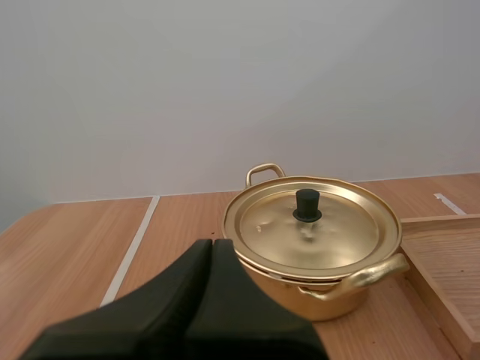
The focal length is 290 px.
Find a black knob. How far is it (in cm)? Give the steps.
Pixel: (307, 203)
Edges: (307, 188), (307, 222)
Size in pixels = 222 - 188 = 34 px
Physical size: about 3.2 cm
Depth = focal length * physical size / size in pixels = 290 * 3.2 / 34 = 27.3 cm
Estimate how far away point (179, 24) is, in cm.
38.6
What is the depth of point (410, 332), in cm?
25.0
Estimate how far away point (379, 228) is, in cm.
27.1
